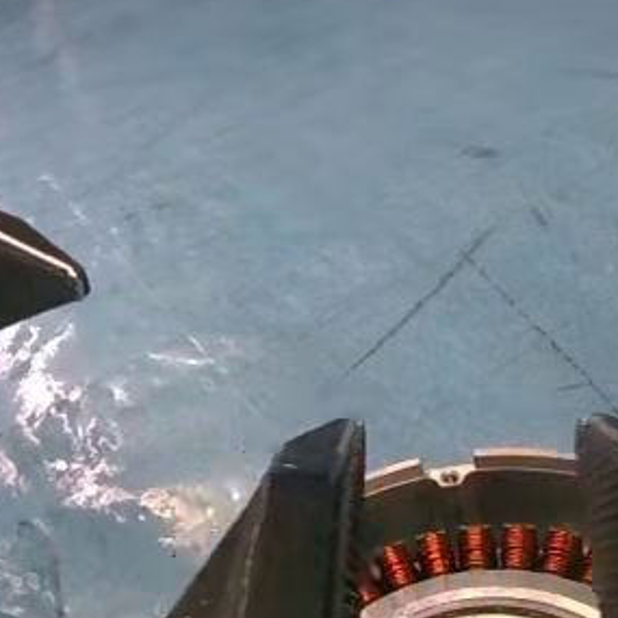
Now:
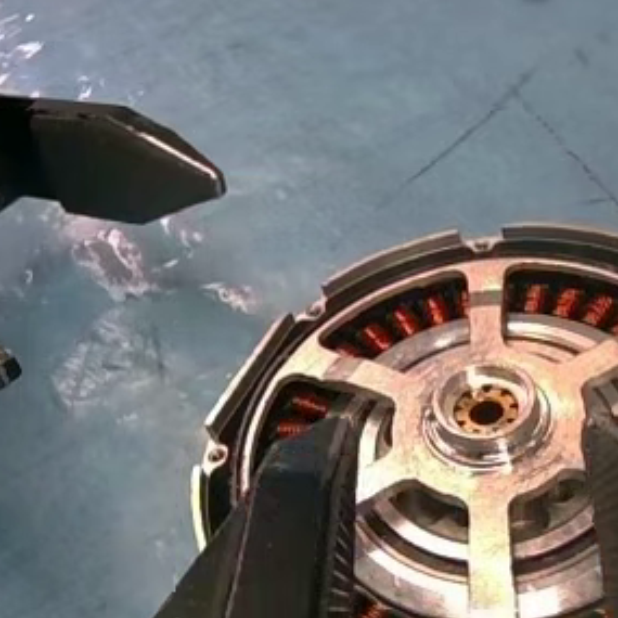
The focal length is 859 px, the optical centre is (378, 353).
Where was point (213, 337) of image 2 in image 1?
[127, 571]
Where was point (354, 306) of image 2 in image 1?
hidden
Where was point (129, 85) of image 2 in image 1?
hidden
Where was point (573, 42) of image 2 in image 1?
[526, 199]
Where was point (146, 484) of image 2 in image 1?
out of view
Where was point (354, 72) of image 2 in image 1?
[289, 236]
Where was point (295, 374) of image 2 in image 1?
out of view
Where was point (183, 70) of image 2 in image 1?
[101, 234]
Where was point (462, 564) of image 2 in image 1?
out of view
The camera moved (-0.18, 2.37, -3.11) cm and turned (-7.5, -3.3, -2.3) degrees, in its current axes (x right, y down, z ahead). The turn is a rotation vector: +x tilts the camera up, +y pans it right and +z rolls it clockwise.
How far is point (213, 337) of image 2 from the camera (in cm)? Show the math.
Same point in image 1: (127, 571)
Lens distortion: small
Without the rotation = (127, 571) rotated by (7.5, 3.3, 2.3) degrees = (179, 443)
Parallax in y = 443 - 337 = 106 px
Pixels from centre = 443 - 353 = 90 px
Depth = (focal length * move down - pixels from centre * move ahead) / parallax = (859 * 2.37 - 90 * (-3.11)) / 106 = (2035.83 - (-279.9)) / 106 = 2315.73 / 106 = 21.8 cm
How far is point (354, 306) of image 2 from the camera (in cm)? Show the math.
Same point in image 1: hidden, so can't triangulate
Depth: about 15.7 cm
